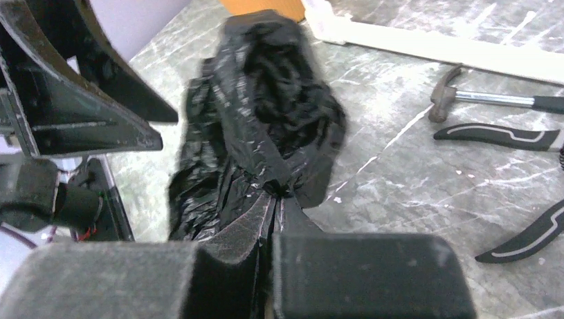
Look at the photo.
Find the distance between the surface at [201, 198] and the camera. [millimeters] 192
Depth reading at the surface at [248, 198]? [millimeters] 162
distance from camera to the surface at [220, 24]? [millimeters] 528
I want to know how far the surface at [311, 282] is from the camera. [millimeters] 31
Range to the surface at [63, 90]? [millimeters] 199
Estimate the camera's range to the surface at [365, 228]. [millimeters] 301
